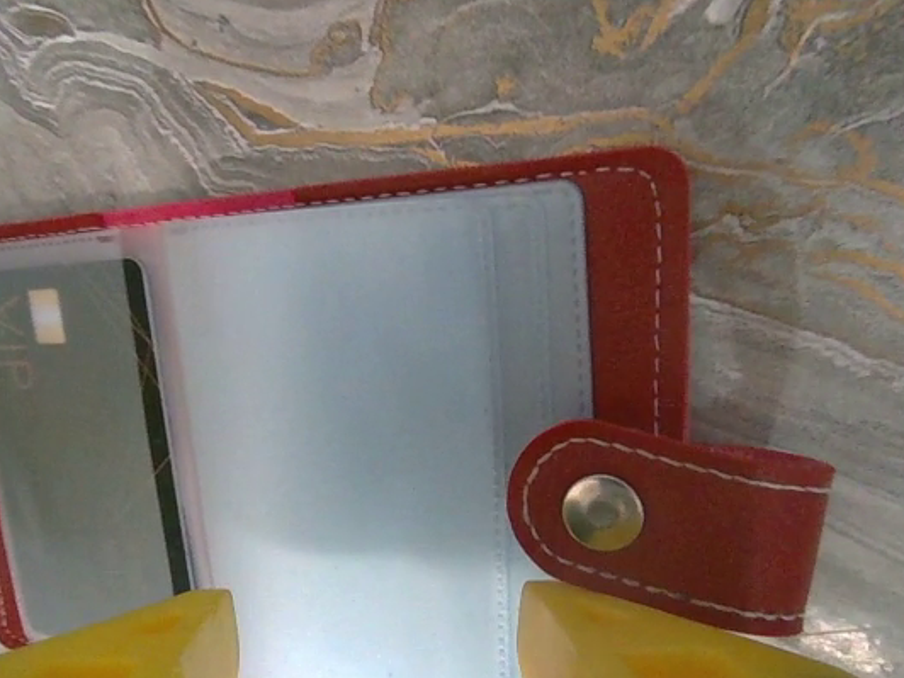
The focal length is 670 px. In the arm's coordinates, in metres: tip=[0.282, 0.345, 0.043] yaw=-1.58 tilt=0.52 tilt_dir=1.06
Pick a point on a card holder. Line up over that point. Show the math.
Card holder: at (624, 247)
Spot straight below the gripper: (430, 557)
Error right in the image ≈ 0.028 m
Error up in the image ≈ 0.050 m
Image right, in the arm's axes = (cos(yaw), sin(yaw)) = (cos(-1.58), sin(-1.58)) = (-0.009, -1.000)
Image up, in the arm's axes = (-sin(yaw), cos(yaw)) = (1.000, -0.009)
Move = error right × image right + error up × image up = 0.028 × (-0.009, -1.000) + 0.050 × (1.000, -0.009) = (0.050, -0.028) m
Target = tip + move = (0.282, 0.345) + (0.050, -0.028) = (0.332, 0.317) m
Distance to move = √(0.050² + (-0.028)²) = 0.057 m
Lined up to begin with (within 0.02 m)? 0.057 ≥ 0.02, so no
